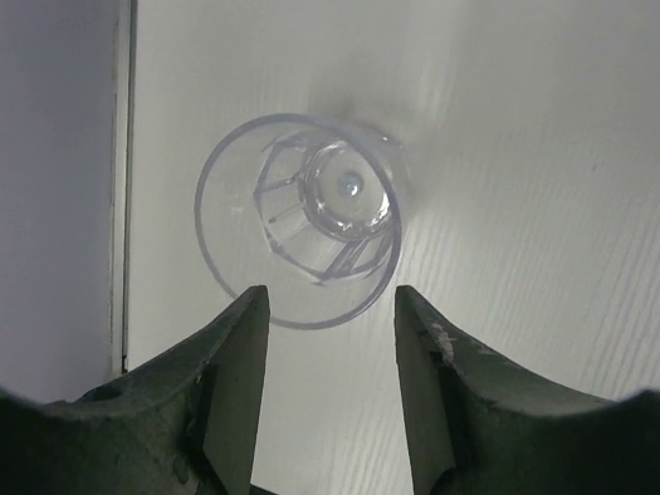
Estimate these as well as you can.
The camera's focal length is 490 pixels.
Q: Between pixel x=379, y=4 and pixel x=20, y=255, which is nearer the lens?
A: pixel x=379, y=4
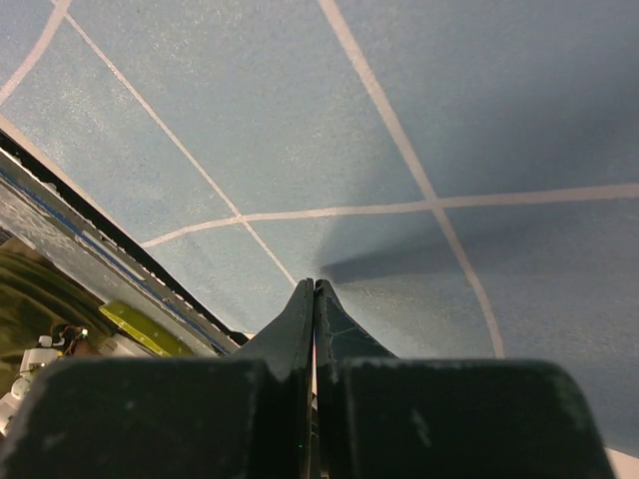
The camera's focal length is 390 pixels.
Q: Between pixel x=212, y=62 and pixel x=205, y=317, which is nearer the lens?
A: pixel x=212, y=62
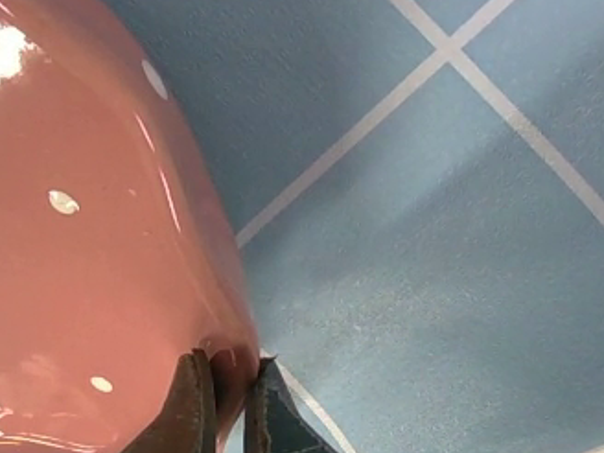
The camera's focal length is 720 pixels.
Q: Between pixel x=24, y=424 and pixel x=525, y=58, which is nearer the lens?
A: pixel x=525, y=58
